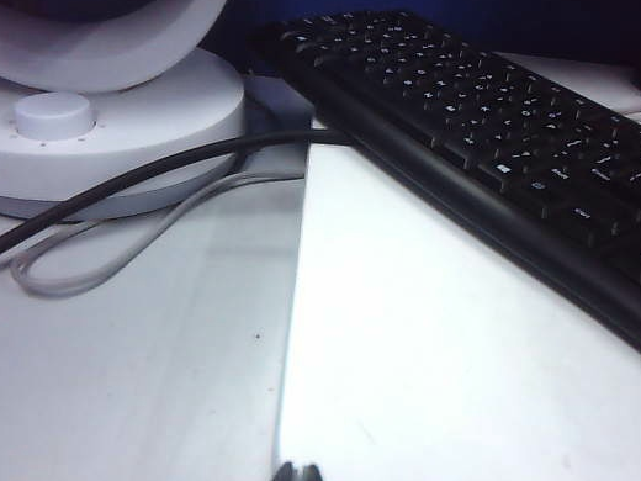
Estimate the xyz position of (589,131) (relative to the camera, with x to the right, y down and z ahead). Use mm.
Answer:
(148, -60, 302)

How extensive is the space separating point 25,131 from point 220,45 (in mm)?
247

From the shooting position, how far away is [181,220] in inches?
14.01

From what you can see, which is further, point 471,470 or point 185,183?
point 185,183

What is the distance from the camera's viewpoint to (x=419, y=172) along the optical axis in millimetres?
282

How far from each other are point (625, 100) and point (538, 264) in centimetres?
27.0

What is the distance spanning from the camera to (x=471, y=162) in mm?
269

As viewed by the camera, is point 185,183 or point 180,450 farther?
point 185,183

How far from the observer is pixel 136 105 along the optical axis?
0.356m

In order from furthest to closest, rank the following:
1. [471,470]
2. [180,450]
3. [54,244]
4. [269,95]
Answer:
[269,95]
[54,244]
[180,450]
[471,470]

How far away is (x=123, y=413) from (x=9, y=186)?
0.516 ft

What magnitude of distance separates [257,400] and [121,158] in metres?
0.160

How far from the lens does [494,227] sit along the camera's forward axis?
0.248 meters

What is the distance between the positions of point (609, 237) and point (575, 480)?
110 millimetres

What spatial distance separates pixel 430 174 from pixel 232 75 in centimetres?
19.0

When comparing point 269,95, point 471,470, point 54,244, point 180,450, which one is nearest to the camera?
point 471,470

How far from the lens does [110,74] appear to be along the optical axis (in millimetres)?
356

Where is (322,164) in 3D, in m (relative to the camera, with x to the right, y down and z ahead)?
(0.001, -0.041, 0.306)

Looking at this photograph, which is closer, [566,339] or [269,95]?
[566,339]

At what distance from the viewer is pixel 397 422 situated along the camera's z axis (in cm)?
17.5

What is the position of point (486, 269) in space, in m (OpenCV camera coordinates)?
(0.073, 0.013, 0.241)

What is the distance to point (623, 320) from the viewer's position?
208mm

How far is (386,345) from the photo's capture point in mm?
201
